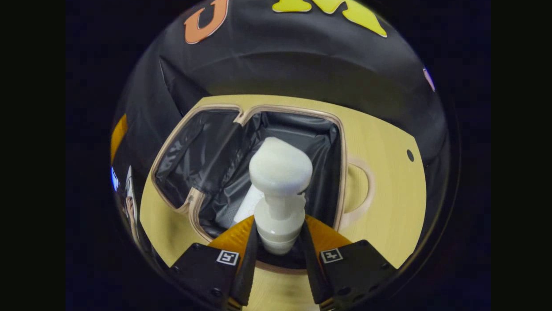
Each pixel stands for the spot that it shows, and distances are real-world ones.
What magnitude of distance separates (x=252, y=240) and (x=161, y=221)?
0.36m

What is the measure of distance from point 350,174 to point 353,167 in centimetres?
2.4

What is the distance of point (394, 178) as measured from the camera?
27.5cm

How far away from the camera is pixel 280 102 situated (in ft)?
1.58

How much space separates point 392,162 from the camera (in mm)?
304

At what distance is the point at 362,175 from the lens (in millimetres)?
296

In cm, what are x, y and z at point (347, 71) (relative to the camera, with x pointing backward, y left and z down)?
(-40.3, -25.6, -35.5)

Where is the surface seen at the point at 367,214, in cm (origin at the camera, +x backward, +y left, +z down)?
(-23.6, -19.4, 13.5)

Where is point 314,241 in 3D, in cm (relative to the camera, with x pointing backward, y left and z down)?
(-8.7, -2.9, 7.1)

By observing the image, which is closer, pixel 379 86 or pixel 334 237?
pixel 334 237

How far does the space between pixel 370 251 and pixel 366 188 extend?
26.4cm

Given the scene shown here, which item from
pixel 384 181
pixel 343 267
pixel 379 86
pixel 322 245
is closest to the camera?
pixel 343 267

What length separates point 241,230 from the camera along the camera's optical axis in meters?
0.11

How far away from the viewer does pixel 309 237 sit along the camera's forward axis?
92mm

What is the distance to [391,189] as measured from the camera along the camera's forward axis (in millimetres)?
260

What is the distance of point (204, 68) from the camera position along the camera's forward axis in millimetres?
389

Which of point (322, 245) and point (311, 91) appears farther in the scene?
point (311, 91)

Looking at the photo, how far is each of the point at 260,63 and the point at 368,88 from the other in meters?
0.42

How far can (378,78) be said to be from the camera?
0.36 m

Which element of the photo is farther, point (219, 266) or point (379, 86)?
point (379, 86)

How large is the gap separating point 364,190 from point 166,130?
0.80 m

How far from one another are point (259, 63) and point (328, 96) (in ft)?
1.00

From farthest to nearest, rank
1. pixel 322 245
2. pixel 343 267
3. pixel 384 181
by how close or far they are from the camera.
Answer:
pixel 384 181 → pixel 322 245 → pixel 343 267
